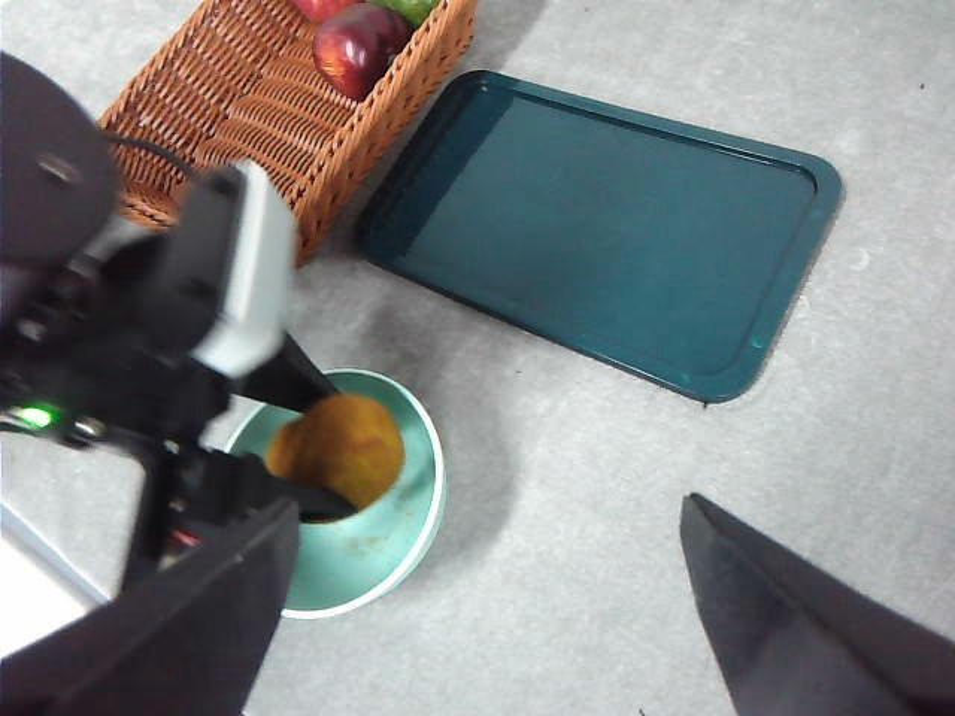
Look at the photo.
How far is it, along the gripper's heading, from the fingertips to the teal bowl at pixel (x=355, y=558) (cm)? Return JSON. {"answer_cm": 18.2}
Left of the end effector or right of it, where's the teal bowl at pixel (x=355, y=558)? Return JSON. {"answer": "left"}
